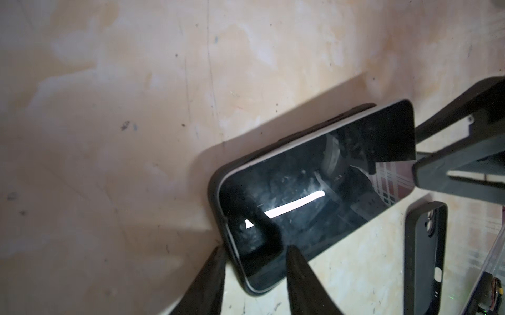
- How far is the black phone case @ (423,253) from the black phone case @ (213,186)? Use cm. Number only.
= 27.3
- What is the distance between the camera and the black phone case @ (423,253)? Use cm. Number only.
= 21.3
